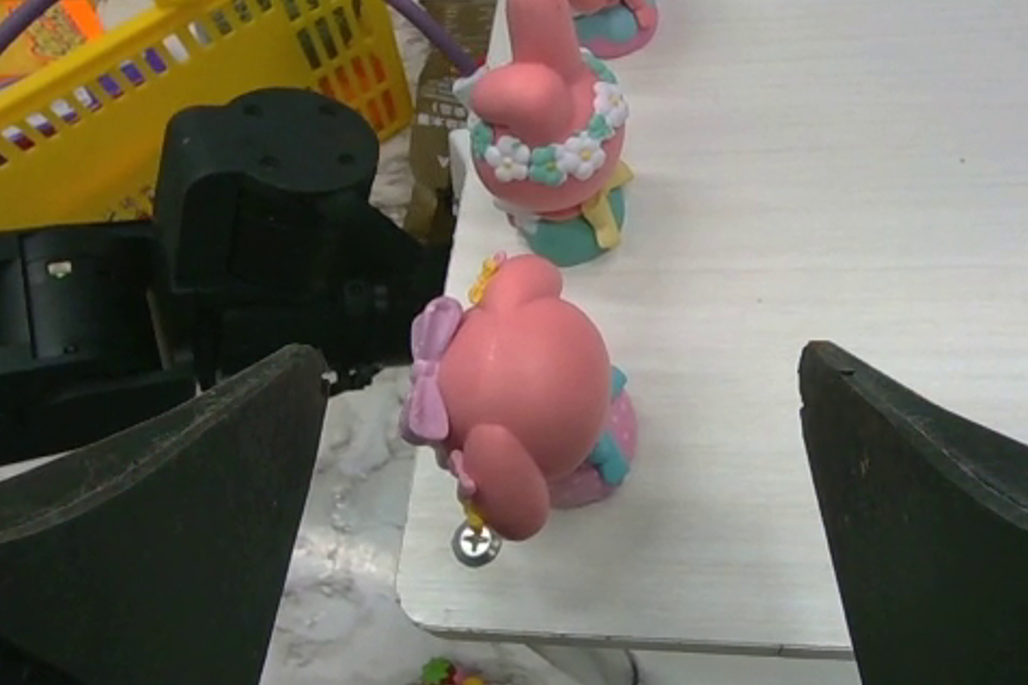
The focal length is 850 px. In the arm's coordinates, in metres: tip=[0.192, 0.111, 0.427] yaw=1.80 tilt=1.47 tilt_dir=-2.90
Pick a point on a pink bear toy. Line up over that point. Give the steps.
Pink bear toy: at (522, 406)
Spot straight below the gripper: (599, 472)
Gap right in the picture ≈ -0.010 m
Gap up in the picture ≈ 0.000 m
Picture right, in the arm's axes = (cos(yaw), sin(yaw)) = (cos(1.80), sin(1.80)) = (-0.227, 0.974)
Picture up, in the arm's axes = (-sin(yaw), cos(yaw)) = (-0.974, -0.227)
Move = gap right × picture right + gap up × picture up = -0.010 × (-0.227, 0.974) + 0.000 × (-0.974, -0.227) = (0.002, -0.010) m
New position = tip + move = (0.192, 0.111) + (0.002, -0.010) = (0.194, 0.101) m
Length of the move = √(0.002² + (-0.010)²) = 0.010 m
Lined up before the move (within 0.02 m)? 0.010 < 0.02, so yes
